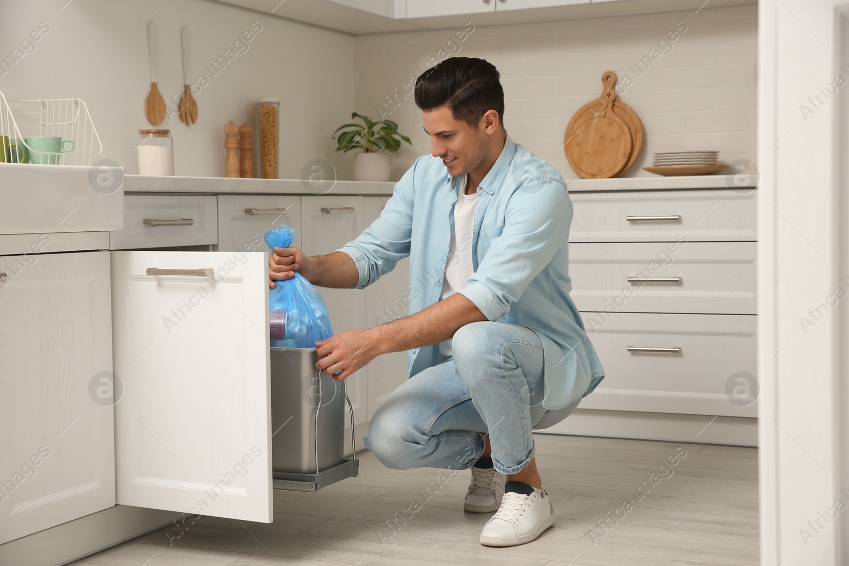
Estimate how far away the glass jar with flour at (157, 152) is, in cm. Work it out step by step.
Opposite edges: (155, 129), (155, 175)
True size ≈ 13.9 cm
Size in the image = 175 − 129 = 46 px
Focal length ≈ 870 px
Depth = focal length × true size ÷ size in the image = 870 × 13.9 ÷ 46 = 262.9 cm
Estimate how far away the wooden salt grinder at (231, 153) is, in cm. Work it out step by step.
Opposite edges: (231, 122), (232, 177)
True size ≈ 18.8 cm
Size in the image = √((232 − 231)² + (177 − 122)²) = 55 px
Depth = focal length × true size ÷ size in the image = 870 × 18.8 ÷ 55 = 297.4 cm
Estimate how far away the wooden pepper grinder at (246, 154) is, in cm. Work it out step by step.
Opposite edges: (245, 124), (247, 178)
True size ≈ 19.0 cm
Size in the image = √((247 − 245)² + (178 − 124)²) = 54 px
Depth = focal length × true size ÷ size in the image = 870 × 19.0 ÷ 54 = 306.1 cm
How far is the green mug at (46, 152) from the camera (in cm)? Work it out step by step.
Opposite edges: (25, 143), (74, 143)
True size ≈ 11.4 cm
Size in the image = 74 − 25 = 49 px
Depth = focal length × true size ÷ size in the image = 870 × 11.4 ÷ 49 = 202.4 cm
